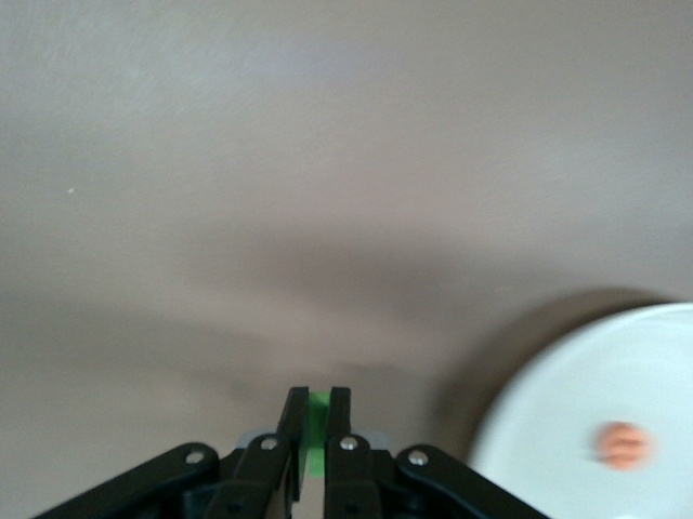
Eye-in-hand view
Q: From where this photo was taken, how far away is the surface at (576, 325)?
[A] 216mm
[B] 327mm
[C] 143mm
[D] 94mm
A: [A] 216mm
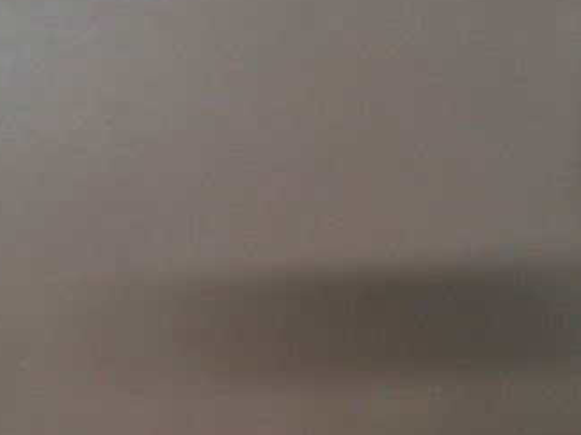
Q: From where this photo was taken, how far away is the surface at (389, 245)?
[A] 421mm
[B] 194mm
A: [B] 194mm
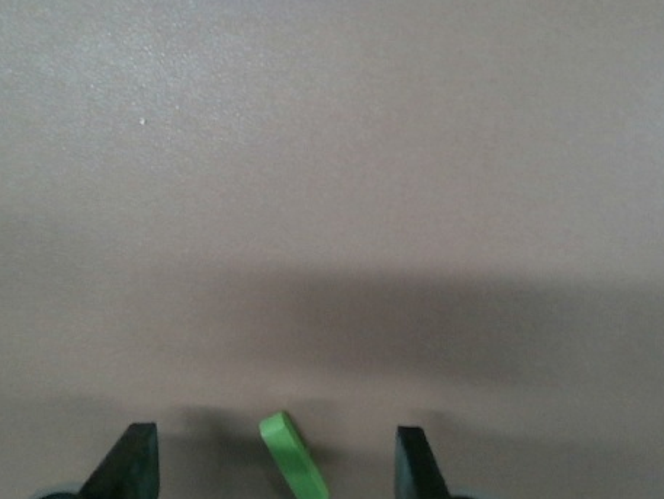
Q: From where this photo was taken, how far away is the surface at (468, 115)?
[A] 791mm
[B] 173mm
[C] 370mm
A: [B] 173mm
